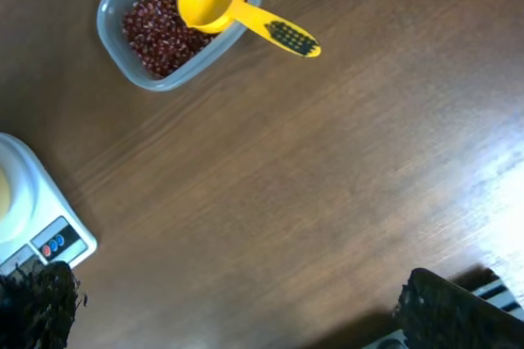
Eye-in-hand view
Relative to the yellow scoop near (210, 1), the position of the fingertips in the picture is lower.
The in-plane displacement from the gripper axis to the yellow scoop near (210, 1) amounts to 33 mm to the left and 69 mm up.
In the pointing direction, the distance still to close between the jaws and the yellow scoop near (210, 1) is 298 mm.
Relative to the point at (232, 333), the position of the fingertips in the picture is higher.
